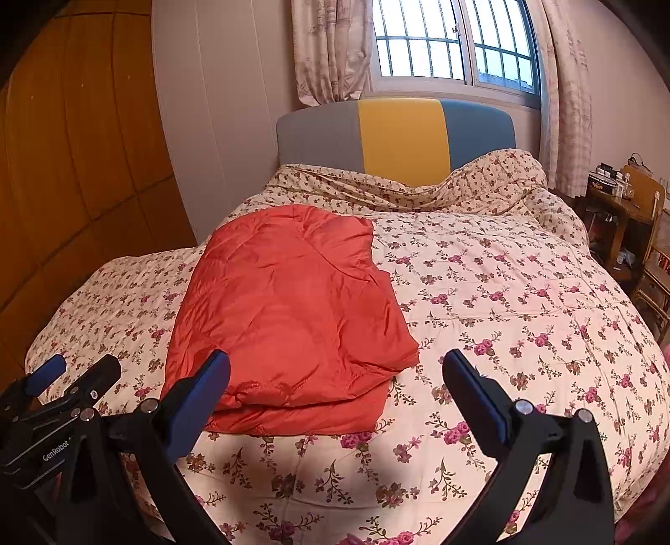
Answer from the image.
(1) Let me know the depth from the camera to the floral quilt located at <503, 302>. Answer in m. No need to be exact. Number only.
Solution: 0.35
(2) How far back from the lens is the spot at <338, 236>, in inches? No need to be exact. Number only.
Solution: 13
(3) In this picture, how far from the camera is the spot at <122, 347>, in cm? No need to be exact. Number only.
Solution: 35
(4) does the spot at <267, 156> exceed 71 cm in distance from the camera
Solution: Yes
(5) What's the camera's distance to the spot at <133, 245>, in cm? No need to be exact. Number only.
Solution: 119
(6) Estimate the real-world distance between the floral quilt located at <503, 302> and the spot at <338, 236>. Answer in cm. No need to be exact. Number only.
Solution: 28
